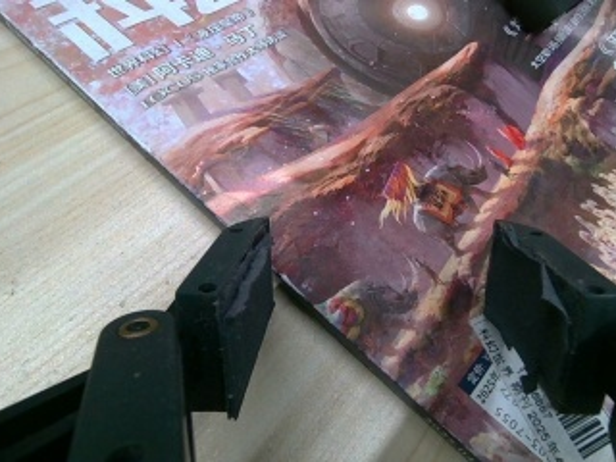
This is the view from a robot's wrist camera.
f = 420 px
depth of the cover at (399,126)
(A) 3 inches (B) 5 inches (C) 11 inches
(B)
Quick one: depth of the surface at (397,52)?
(A) 11 inches (B) 18 inches (C) 4 inches (D) 6 inches
(D)
I want to know how far the cover at (399,126) is from the surface at (372,237).
(A) 2 inches (B) 3 inches (C) 5 inches
(A)
What distance separates the surface at (228,328) from the camera? I need it in inches. No need to be exact.
3 inches.
how far away is the surface at (77,37) from the camera in this shot
(A) 2 inches (B) 6 inches (C) 4 inches
(B)
Quick one: depth of the surface at (205,137)?
(A) 5 inches (B) 3 inches
(A)
Camera-to-surface at (372,237) range?
(A) 4 inches (B) 9 inches (C) 38 inches (D) 19 inches
(A)
is the surface at (176,322) closer than 1.1 inches to the camera
(A) Yes (B) No
(B)
